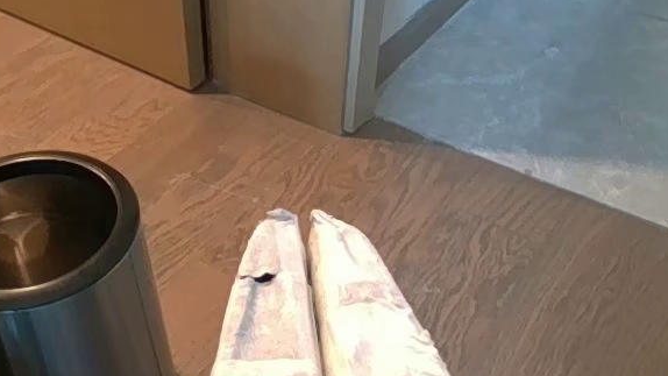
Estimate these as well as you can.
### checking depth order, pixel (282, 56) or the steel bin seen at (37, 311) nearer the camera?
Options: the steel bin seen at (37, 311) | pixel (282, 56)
the steel bin seen at (37, 311)

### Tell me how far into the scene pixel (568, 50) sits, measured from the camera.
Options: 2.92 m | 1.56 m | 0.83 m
1.56 m

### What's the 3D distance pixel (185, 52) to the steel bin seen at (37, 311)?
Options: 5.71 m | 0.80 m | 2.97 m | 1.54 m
0.80 m

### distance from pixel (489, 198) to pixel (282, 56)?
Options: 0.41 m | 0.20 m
0.41 m

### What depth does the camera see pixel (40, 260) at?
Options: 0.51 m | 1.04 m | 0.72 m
0.72 m

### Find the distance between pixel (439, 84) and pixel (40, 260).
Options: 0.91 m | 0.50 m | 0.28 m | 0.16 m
0.91 m

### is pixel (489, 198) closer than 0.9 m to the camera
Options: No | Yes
No

